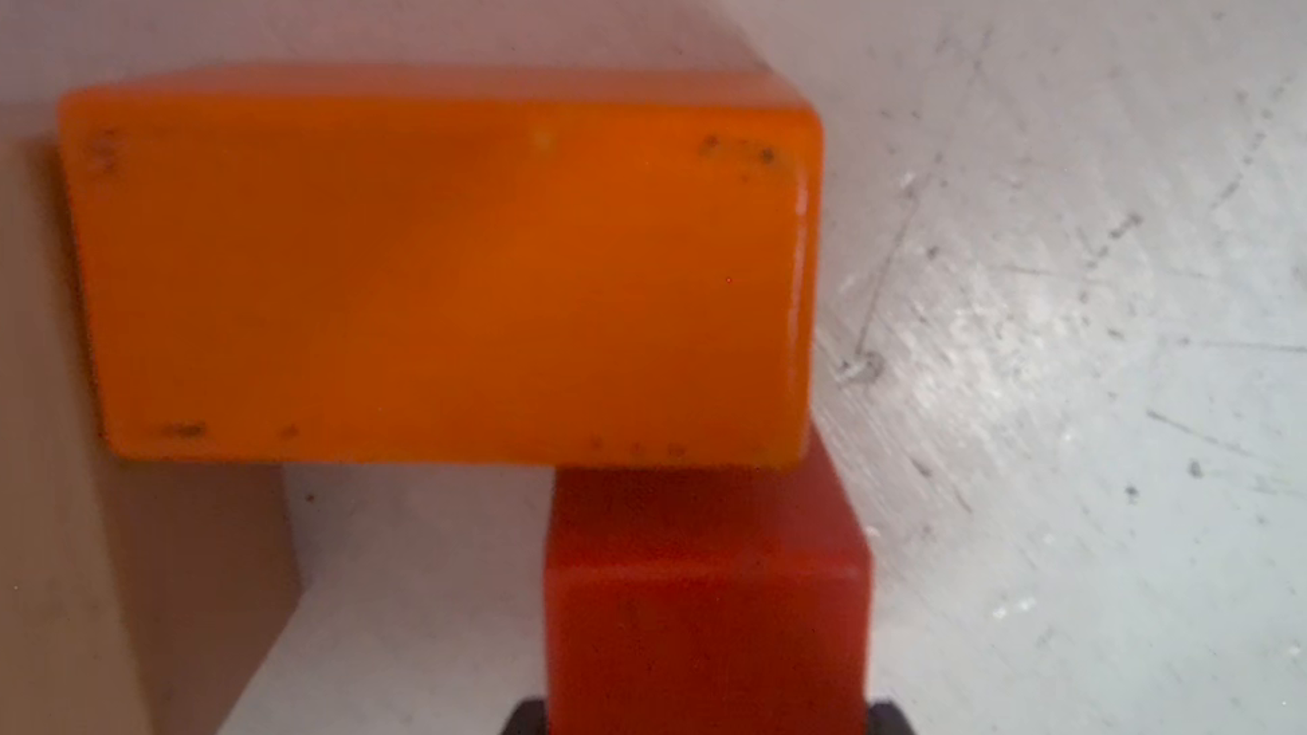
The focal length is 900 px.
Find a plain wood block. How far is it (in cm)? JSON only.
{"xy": [39, 596], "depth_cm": 8.0}
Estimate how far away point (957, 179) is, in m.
0.101
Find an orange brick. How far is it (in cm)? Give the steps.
Location: (407, 266)
Endpoints: (81, 259), (813, 272)
Apparent span = √((813 − 81)² + (272 − 259)²) = 732 px
Actual span ≈ 5.9 cm
Distance = focal length × actual span / apparent span = 900 × 5.9 / 732 = 7.3 cm
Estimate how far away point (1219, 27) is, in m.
0.097
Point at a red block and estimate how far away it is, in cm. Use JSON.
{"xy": [702, 568], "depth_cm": 7.5}
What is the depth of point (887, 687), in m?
0.118
